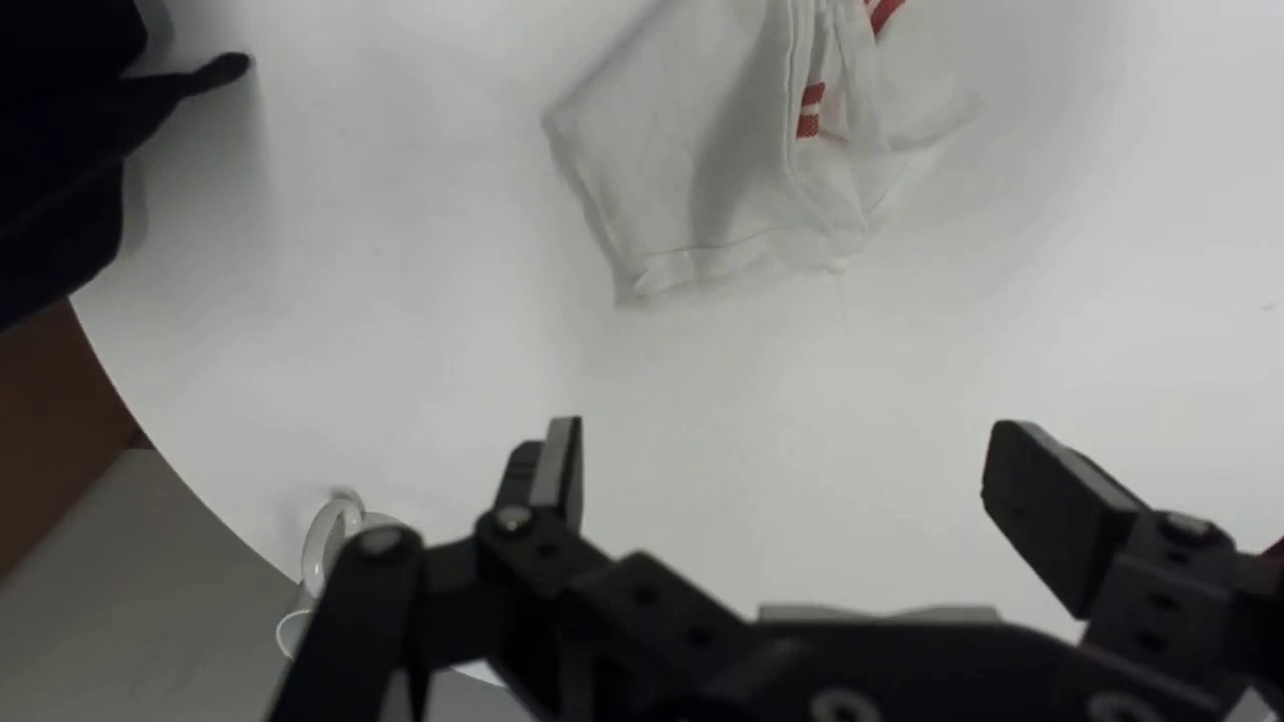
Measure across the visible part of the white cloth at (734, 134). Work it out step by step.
Physical span ~ 22.7 cm
Edge pixels: (563, 163), (968, 96)
Span in the image = sqrt((968 - 563)**2 + (163 - 96)**2) = 411 px
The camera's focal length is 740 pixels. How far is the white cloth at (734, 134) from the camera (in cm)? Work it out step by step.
Distance = focal length * physical span / span in the image = 740 * 22.7 / 411 = 40.9 cm
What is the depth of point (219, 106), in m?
0.427
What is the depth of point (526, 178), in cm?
43.8
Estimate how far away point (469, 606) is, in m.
0.110
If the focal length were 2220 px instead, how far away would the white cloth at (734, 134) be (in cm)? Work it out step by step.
Distance = focal length * physical span / span in the image = 2220 * 22.7 / 411 = 122.6 cm
